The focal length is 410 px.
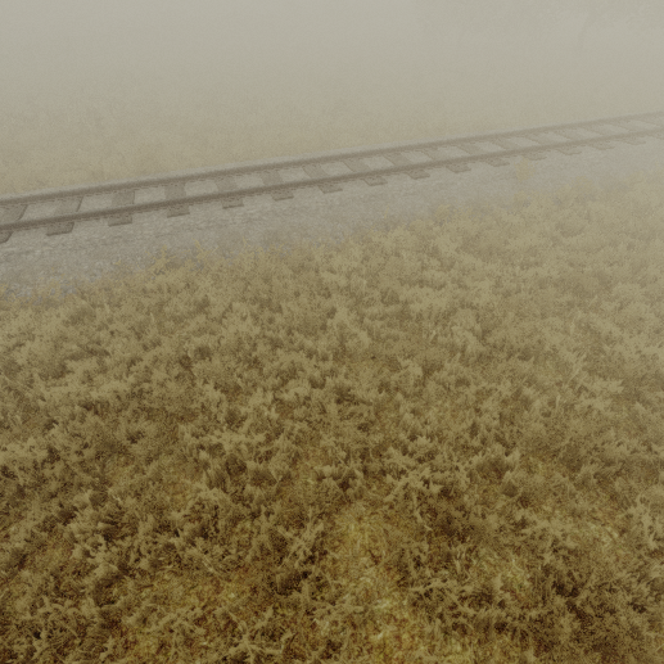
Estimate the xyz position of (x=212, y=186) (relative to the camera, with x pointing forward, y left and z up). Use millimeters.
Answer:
(10984, 3057, 3708)

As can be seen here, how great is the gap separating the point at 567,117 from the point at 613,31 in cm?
3422

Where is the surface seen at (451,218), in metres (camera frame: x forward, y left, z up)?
(9.89, -2.88, 2.68)

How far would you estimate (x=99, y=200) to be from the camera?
10528 mm

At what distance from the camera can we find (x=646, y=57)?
25.6 metres

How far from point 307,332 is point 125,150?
40.0 feet

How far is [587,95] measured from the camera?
60.4ft

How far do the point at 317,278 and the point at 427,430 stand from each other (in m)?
3.66

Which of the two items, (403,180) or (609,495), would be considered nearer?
(609,495)

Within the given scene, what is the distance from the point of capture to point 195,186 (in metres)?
11.0

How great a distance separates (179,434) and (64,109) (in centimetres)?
2190

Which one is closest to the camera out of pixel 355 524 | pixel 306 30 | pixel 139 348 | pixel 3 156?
pixel 355 524

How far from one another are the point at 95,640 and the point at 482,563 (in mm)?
3900

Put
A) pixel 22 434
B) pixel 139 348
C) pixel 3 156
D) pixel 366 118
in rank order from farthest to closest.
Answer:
pixel 366 118 → pixel 3 156 → pixel 139 348 → pixel 22 434

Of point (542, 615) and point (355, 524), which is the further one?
point (355, 524)

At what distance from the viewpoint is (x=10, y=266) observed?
27.8ft

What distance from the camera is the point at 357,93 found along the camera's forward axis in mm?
20480

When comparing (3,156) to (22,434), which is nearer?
(22,434)

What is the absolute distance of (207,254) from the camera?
8.79m
